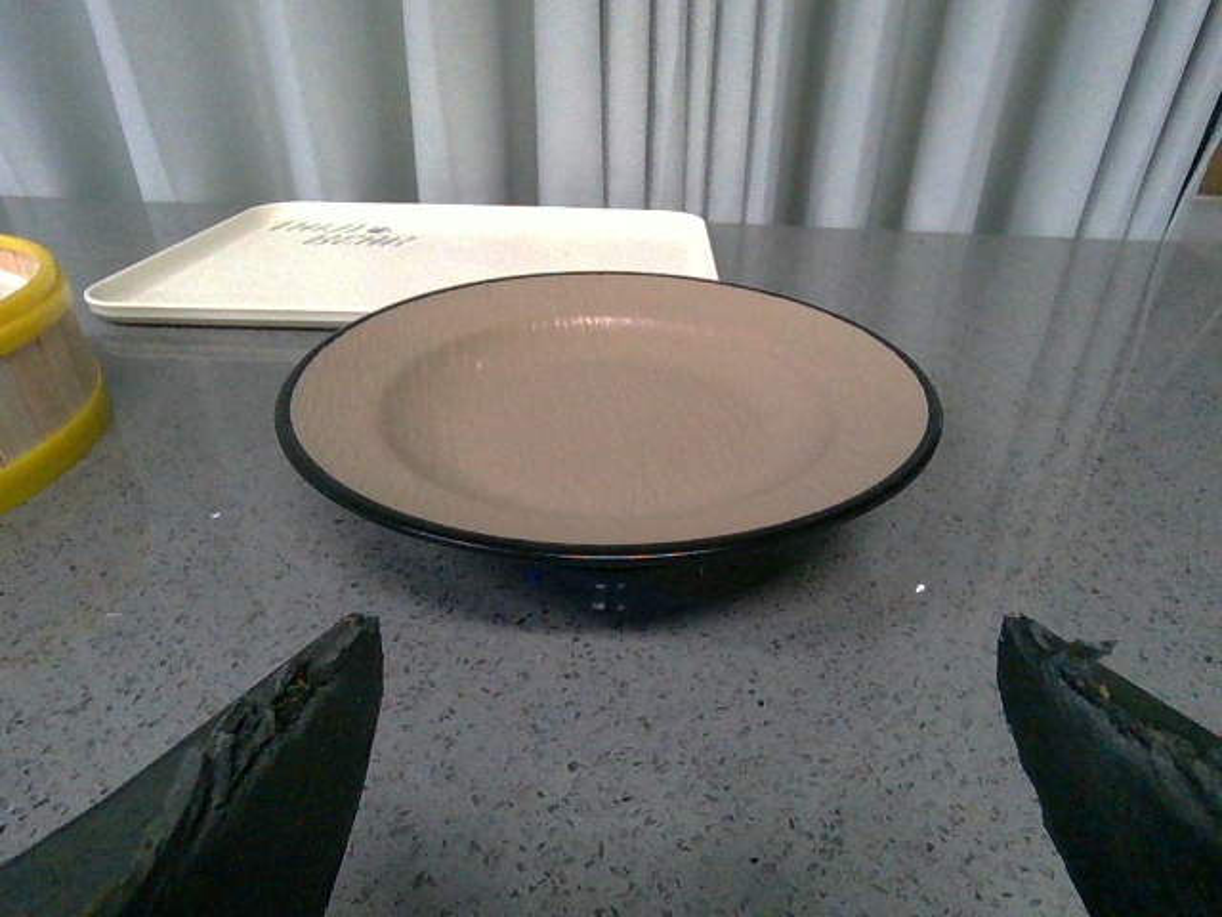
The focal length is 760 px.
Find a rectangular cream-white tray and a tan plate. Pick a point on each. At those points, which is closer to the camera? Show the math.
Rectangular cream-white tray: at (308, 266), depth ≈ 54.1 cm
Tan plate: at (579, 419), depth ≈ 30.0 cm
Comparison: 30.0 < 54.1
Closer to the camera: tan plate
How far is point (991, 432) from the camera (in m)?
0.342
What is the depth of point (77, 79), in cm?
69.1
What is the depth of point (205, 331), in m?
0.435
